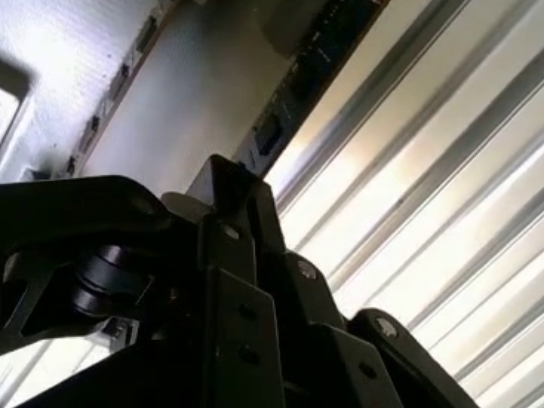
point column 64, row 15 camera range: 157 millimetres
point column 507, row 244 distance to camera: 227 millimetres
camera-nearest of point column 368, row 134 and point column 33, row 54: point column 33, row 54
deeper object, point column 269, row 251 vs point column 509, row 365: point column 509, row 365
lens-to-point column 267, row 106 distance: 177 millimetres
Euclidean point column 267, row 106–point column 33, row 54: 69 millimetres
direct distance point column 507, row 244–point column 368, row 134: 74 millimetres
